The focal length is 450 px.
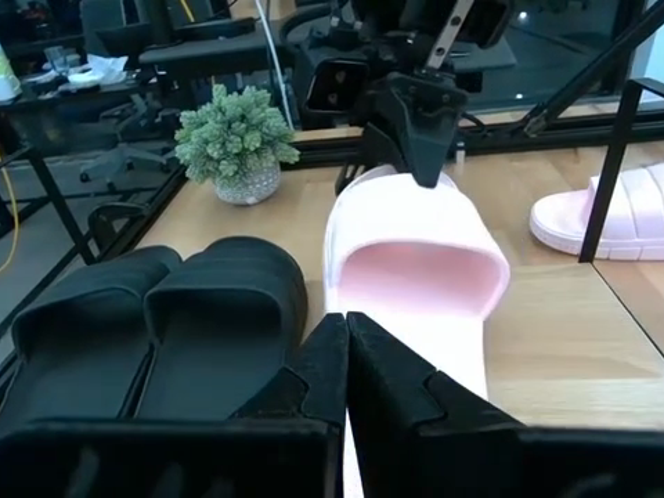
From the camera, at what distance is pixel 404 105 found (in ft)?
1.044

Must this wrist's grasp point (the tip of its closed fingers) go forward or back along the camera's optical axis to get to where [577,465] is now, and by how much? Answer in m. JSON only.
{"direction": "back", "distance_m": 0.074}

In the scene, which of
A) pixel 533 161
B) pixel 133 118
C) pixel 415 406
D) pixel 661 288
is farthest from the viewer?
pixel 133 118

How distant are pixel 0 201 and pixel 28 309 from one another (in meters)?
3.026

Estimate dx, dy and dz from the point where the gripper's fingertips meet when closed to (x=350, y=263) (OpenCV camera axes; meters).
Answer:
(0.008, -0.011, 0.167)

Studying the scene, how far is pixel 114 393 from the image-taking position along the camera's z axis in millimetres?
250

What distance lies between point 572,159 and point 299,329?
50.3cm

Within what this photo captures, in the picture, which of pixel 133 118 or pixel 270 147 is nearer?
pixel 270 147

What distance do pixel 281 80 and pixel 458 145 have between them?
46.1 centimetres

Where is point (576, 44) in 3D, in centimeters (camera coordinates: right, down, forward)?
(201.3, -168.9, 382.4)

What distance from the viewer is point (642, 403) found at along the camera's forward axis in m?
0.260

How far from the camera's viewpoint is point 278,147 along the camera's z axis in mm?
564

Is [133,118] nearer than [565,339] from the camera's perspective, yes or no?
No

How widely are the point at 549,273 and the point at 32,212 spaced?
3.227 meters

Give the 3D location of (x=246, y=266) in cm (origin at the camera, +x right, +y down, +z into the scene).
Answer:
(-5.8, 1.2, 30.1)

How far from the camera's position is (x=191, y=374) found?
25.9cm

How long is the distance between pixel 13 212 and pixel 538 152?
3.104 m

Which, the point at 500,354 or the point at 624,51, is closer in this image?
the point at 500,354

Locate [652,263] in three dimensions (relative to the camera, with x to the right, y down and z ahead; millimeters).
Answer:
(289, 13, 421)

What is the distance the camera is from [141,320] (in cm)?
29.1

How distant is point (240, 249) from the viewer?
331mm

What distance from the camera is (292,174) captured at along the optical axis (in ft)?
2.231

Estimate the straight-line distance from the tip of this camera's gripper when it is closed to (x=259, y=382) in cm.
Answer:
15.8

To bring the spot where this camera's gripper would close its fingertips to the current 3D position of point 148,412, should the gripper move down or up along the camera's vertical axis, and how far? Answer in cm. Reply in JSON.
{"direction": "down", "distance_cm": 7.0}

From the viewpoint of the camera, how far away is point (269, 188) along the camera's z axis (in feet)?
1.966

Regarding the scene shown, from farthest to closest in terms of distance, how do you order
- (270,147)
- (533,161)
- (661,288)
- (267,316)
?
1. (533,161)
2. (270,147)
3. (661,288)
4. (267,316)

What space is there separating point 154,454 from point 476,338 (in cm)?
26.2
